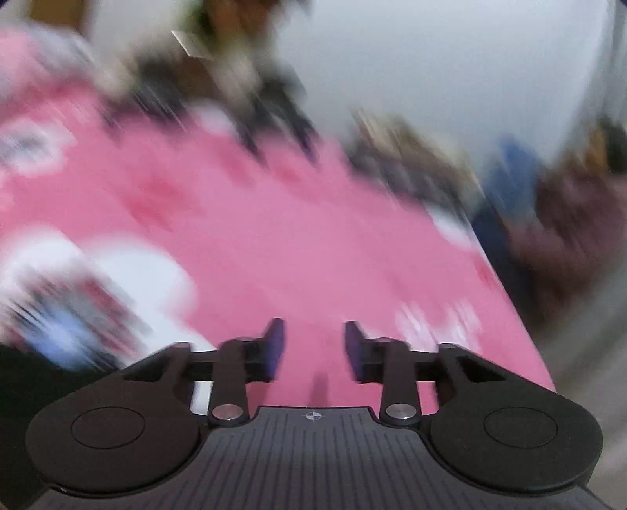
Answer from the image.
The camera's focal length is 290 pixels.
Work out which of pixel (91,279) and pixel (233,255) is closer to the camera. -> Looks like pixel (91,279).
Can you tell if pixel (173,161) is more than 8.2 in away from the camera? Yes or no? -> Yes
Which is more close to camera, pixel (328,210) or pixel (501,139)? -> Pretty sure it's pixel (328,210).
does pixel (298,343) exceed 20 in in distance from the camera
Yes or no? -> No
